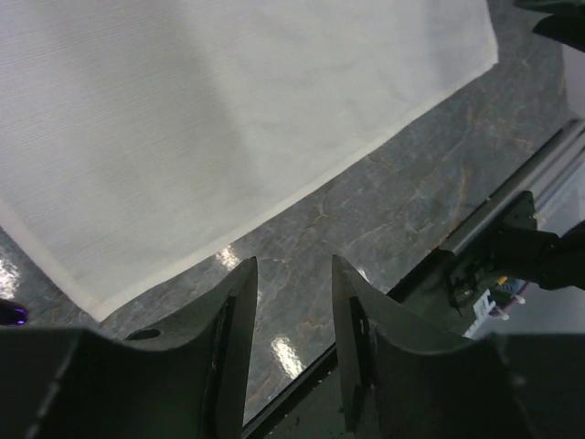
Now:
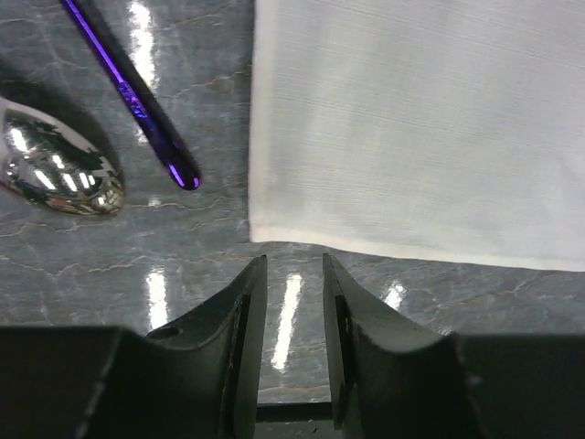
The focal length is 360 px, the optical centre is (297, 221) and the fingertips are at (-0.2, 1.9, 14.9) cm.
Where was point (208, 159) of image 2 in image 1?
[21, 293]
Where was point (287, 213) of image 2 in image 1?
[105, 285]
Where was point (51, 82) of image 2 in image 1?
out of view
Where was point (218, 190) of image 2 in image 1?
[46, 307]
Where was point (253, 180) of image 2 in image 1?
[59, 282]
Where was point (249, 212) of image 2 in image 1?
[77, 304]
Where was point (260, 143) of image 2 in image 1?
[42, 255]
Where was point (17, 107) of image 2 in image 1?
out of view
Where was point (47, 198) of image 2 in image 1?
out of view
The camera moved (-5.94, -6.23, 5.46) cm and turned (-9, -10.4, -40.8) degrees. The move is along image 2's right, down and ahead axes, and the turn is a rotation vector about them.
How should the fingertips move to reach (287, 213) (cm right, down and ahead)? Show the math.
Match in image 1: (105, 285)
Lens distortion: small
Without the rotation = (105, 285) rotated by (9, 10.4, 40.8) degrees = (199, 120)
Disparity in y = 120 − 213 = -93 px
Pixels from centre = 120 − 221 = -101 px
Depth = (focal length × move down − pixels from centre × move ahead) ÷ disparity = (360 × (-6.23) − (-101) × 5.46) ÷ (-93) = (-2242.8 − (-551.46)) ÷ (-93) = -1691.34 ÷ (-93) = 18.2 cm
Right of the camera = (x − centre x) × depth ÷ focal length = (287 − 297) × 18.2 ÷ 360 = -0.5 cm
Down from the camera = (y − centre y) × depth ÷ focal length = (213 − 221) × 18.2 ÷ 360 = -0.4 cm
From the fingertips = (right, down, depth) − fingertips = (-0.5, -0.4, 18.2) − (-0.2, 1.9, 14.9) = (-0.3, -2.3, 3.3) cm
Between the fingers? no
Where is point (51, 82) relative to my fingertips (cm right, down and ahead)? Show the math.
Match in image 1: out of view, so can't triangulate
Estimated depth ≈ 13.7 cm
Right of the camera ≈ -9.5 cm
Down from the camera ≈ -5.4 cm
From the fingertips = (right, down, depth) − fingertips = (-9.5, -5.4, 13.7) − (-0.2, 1.9, 14.9) = (-9.3, -7.3, -1.2) cm
Between the fingers? no
